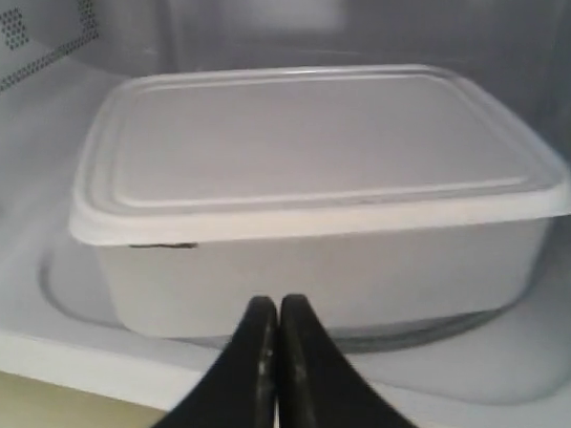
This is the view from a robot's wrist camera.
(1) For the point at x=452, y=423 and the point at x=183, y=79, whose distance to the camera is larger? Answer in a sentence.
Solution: Of the point at x=452, y=423 and the point at x=183, y=79, the more remote from the camera is the point at x=183, y=79.
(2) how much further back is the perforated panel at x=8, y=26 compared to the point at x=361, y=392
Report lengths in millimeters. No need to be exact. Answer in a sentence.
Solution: From the viewpoint, the perforated panel at x=8, y=26 is farther than the point at x=361, y=392 by approximately 200 mm.
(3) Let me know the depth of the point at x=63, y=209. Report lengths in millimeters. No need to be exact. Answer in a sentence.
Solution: The point at x=63, y=209 sits 299 mm from the camera.
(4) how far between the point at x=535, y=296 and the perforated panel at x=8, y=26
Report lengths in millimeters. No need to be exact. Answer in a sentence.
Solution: Taking depth into account, the point at x=535, y=296 and the perforated panel at x=8, y=26 are 301 mm apart.
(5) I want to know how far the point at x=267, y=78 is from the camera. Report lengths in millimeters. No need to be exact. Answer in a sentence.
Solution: The point at x=267, y=78 appears at a camera distance of 294 mm.
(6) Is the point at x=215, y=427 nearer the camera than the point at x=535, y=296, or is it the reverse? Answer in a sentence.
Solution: Out of the point at x=215, y=427 and the point at x=535, y=296, closest to the camera is the point at x=215, y=427.
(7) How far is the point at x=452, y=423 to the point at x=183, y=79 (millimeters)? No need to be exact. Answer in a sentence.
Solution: Measured in 3D, the distance from the point at x=452, y=423 to the point at x=183, y=79 is 218 mm.
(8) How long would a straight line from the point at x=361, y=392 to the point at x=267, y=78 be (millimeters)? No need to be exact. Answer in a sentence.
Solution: The point at x=267, y=78 lies at a distance from the point at x=361, y=392 of about 240 mm.
